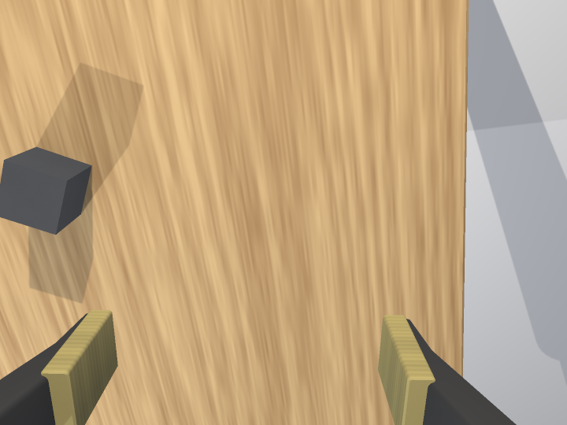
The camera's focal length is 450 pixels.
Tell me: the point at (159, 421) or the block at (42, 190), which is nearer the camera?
block at (42, 190)

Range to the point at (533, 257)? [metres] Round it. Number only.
1.23

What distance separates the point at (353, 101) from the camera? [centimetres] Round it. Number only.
26

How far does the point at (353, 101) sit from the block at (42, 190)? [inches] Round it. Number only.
7

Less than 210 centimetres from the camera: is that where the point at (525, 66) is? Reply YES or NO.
YES.

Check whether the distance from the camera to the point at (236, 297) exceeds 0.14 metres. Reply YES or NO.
YES.

